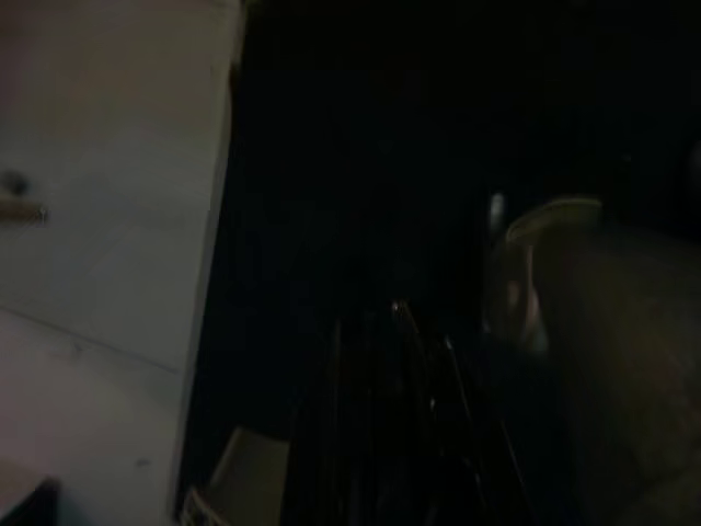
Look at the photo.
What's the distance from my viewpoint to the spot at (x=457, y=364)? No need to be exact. ~8 cm
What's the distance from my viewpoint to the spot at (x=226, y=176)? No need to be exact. ~55 cm
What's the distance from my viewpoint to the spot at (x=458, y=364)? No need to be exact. ~8 cm
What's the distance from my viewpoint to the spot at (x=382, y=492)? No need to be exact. ~7 cm
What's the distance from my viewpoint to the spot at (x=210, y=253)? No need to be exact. ~56 cm
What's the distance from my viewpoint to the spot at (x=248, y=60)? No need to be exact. ~53 cm
